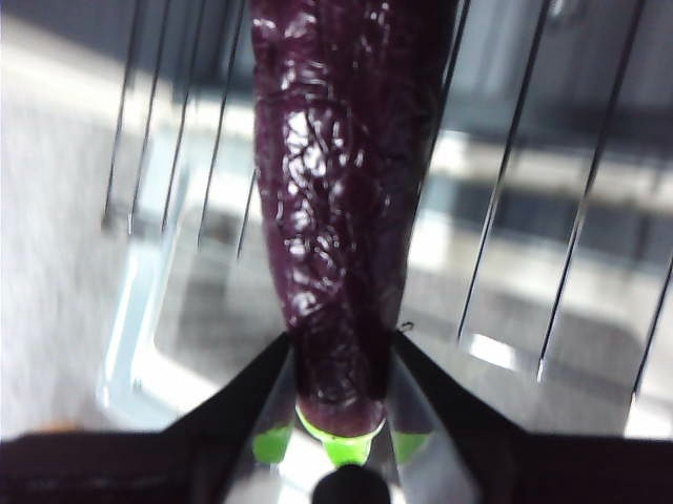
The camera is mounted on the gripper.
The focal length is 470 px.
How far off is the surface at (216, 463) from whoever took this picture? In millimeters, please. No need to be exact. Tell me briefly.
64 mm, roughly.

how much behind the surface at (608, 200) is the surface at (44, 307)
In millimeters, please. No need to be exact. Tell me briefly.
Roughly 208 mm farther from the camera.

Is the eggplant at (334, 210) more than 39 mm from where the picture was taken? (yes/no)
Yes.

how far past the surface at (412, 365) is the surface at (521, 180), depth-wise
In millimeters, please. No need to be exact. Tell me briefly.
By about 103 mm.

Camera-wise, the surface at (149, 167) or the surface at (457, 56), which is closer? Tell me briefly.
Closer: the surface at (457, 56)

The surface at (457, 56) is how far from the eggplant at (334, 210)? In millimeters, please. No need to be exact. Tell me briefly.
~163 mm

